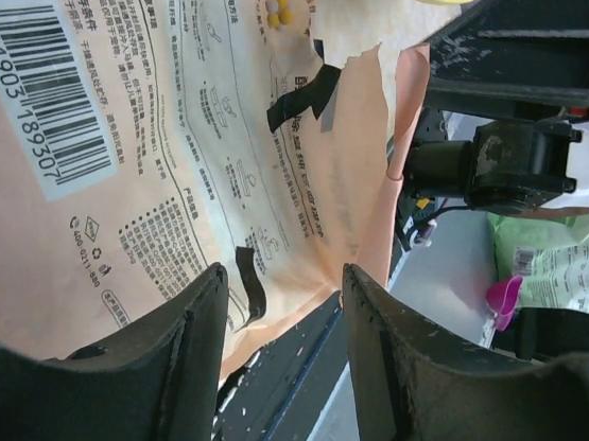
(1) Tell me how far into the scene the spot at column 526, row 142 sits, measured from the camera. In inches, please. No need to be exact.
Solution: I'd say 15 inches.
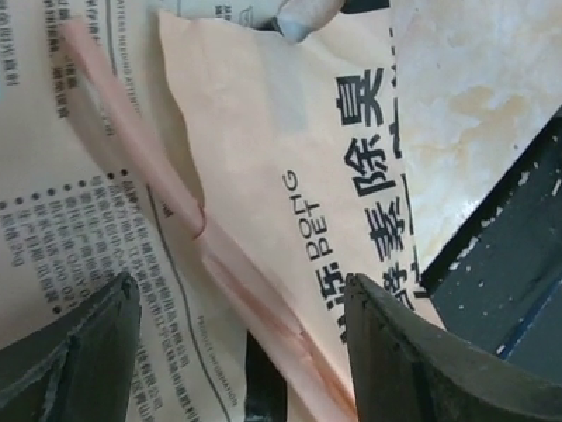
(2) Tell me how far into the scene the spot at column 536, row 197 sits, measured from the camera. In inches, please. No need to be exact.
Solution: I'd say 12 inches.
